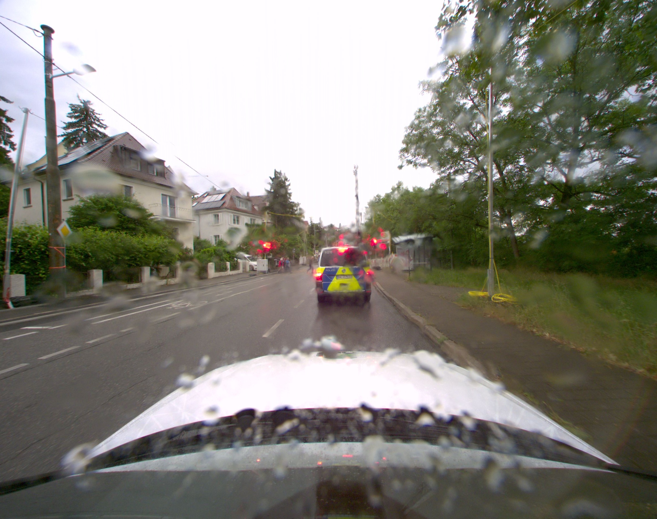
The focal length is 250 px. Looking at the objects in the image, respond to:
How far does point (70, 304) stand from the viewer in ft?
27.2

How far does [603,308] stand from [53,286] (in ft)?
51.7

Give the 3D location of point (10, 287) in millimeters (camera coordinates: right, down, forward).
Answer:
(-10113, 918, 7693)

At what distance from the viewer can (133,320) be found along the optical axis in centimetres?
611

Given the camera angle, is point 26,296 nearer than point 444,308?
No

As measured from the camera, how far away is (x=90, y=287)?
1012cm

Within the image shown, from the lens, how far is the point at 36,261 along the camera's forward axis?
8.48 meters

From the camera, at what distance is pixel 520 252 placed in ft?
44.6

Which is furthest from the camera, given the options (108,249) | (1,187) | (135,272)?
(1,187)

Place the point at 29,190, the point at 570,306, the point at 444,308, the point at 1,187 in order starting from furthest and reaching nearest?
the point at 1,187 > the point at 29,190 > the point at 444,308 > the point at 570,306

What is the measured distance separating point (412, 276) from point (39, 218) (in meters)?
28.6

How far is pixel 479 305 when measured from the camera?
19.4ft

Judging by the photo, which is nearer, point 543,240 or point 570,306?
point 570,306

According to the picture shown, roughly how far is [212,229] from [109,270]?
26.5 m

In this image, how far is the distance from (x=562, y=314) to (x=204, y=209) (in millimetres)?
40445

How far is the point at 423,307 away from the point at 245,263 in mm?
21195

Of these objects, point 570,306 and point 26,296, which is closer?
point 570,306

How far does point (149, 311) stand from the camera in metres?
7.20

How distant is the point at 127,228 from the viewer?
595 inches

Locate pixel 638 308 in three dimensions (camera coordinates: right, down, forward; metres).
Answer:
(5.49, 0.89, 4.42)

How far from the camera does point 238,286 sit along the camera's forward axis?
44.5ft

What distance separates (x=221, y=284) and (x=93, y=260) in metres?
5.92

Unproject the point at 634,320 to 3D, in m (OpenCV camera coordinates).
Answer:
(4.25, 0.88, 3.47)
